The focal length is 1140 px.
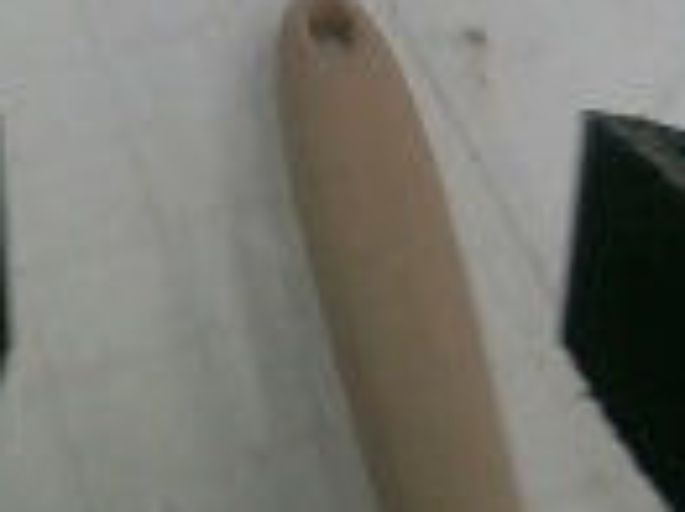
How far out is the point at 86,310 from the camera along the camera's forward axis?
0.18 metres

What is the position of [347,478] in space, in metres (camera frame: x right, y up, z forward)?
(0.000, -0.032, 0.169)

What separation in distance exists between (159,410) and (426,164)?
0.190ft

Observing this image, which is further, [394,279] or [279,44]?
[279,44]

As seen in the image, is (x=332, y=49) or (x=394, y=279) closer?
(x=394, y=279)

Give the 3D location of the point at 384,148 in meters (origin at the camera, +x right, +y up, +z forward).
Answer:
(0.006, 0.017, 0.184)

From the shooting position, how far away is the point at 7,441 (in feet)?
0.55

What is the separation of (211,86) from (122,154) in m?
0.02

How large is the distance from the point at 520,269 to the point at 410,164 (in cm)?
2.4

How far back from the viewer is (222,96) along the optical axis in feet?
0.65

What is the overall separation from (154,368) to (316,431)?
26 millimetres

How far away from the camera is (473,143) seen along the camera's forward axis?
199 mm

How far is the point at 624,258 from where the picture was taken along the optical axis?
99mm

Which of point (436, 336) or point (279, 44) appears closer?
point (436, 336)

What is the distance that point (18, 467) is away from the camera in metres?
0.17

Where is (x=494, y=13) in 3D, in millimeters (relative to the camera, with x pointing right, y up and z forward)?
(27, 45, 213)

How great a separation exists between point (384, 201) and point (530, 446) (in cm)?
4.2

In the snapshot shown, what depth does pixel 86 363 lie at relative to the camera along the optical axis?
0.569 feet

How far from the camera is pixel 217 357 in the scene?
176mm

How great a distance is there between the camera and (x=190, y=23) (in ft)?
0.68
